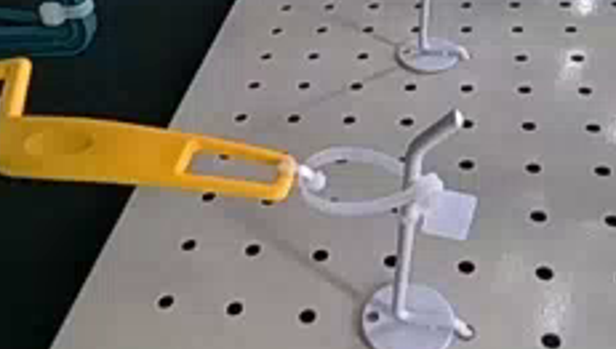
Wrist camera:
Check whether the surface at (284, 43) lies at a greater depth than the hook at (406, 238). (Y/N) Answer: Y
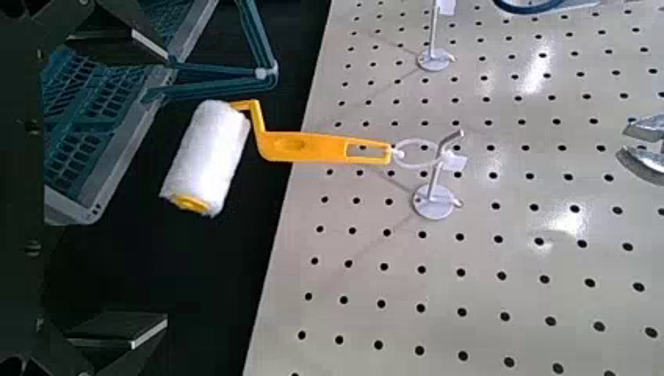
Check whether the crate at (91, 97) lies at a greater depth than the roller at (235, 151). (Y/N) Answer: Y
